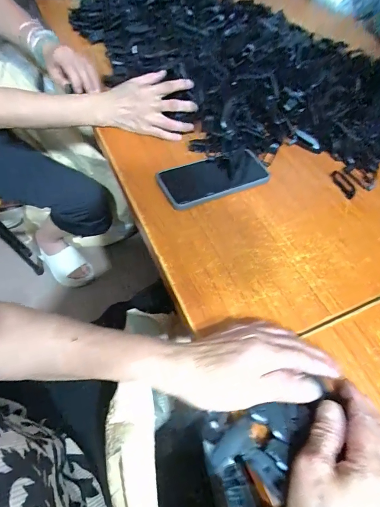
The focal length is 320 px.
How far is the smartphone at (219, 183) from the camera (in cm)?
48.0
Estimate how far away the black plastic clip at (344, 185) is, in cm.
50.1
